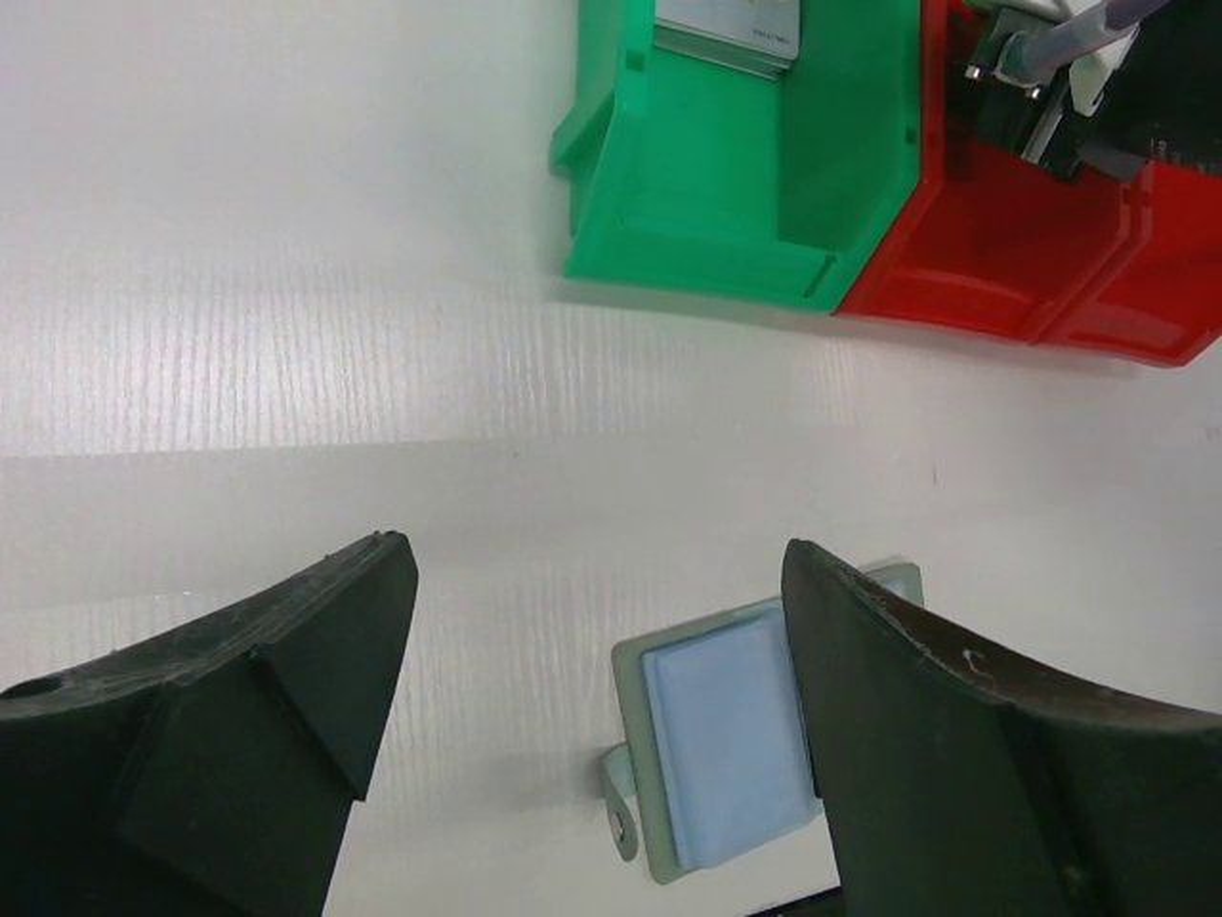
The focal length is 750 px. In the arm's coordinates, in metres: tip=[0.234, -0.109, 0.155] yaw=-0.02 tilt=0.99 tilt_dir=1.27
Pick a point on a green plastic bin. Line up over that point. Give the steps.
Green plastic bin: at (728, 182)
Spot straight below the gripper: (461, 523)
Gap right in the image ~ 0.113 m
Gap up in the image ~ 0.149 m
Image right, in the arm's axes = (cos(yaw), sin(yaw)) = (cos(-0.02), sin(-0.02)) = (1.000, -0.020)
Image up, in the arm's axes = (-sin(yaw), cos(yaw)) = (0.020, 1.000)
Move = gap right * image right + gap up * image up = 0.113 * (1.000, -0.020) + 0.149 * (0.020, 1.000) = (0.116, 0.147) m
New position = tip + move = (0.234, -0.109) + (0.116, 0.147) = (0.350, 0.038) m
Distance to move = sqrt(0.116**2 + 0.147**2) = 0.187 m
Lined up before the move (within 0.02 m)? 0.187 >= 0.02, so no
